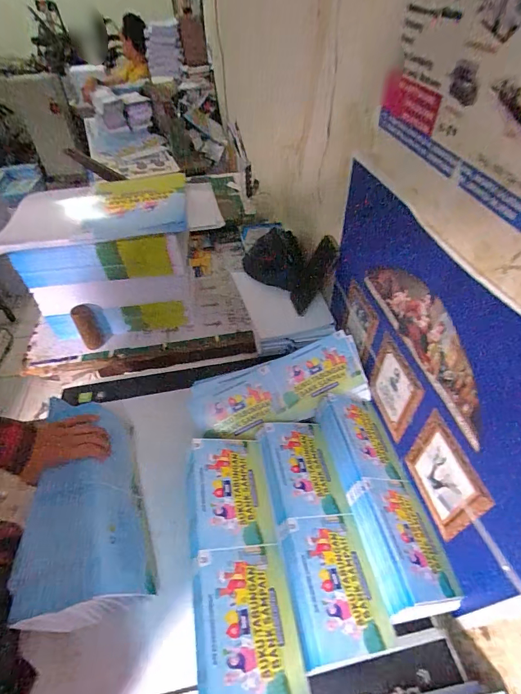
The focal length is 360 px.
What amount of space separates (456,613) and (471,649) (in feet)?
0.13

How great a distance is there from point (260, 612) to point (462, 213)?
19.38 inches

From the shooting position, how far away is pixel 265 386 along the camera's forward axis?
0.64 metres

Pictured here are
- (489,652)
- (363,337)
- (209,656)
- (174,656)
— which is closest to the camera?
(209,656)

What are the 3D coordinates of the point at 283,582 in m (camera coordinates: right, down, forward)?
(0.029, 0.288, 0.435)

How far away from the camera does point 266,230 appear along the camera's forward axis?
1124mm

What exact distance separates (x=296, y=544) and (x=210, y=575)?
0.376 ft

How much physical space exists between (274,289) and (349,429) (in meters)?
0.43

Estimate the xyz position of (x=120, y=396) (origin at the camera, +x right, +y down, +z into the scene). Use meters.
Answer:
(-0.313, 0.110, 0.794)

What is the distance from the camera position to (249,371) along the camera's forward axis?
63.8 cm

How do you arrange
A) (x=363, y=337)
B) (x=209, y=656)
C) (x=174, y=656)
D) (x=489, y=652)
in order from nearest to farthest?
(x=209, y=656), (x=489, y=652), (x=174, y=656), (x=363, y=337)

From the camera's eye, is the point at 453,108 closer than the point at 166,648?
Yes

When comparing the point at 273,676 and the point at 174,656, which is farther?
the point at 174,656

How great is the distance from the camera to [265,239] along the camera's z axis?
108.0cm

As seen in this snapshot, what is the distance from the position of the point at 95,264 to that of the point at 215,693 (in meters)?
0.70

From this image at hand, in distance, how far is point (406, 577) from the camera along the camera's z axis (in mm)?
437

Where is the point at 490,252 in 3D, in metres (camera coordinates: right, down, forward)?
(0.219, -0.090, 0.339)

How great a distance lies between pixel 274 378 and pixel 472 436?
12.70 inches

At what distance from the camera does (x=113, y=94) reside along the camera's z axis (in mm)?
2291

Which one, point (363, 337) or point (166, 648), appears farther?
point (363, 337)

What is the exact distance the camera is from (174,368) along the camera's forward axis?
32.97 inches

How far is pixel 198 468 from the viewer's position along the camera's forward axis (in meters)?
0.51

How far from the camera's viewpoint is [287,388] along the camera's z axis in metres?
0.64
